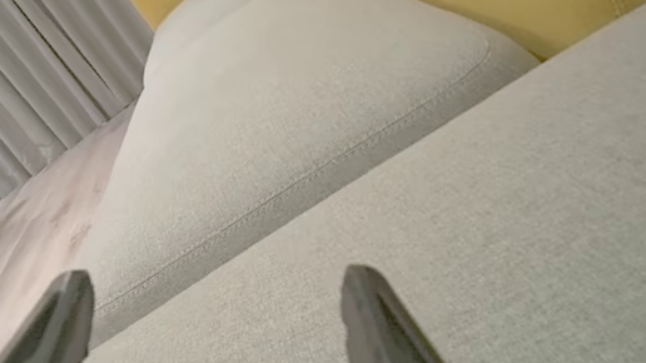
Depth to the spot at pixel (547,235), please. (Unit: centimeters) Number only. 28.6
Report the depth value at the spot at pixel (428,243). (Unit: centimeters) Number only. 32.4
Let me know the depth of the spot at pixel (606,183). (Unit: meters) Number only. 0.298
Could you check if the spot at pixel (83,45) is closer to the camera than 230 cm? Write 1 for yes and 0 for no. 0
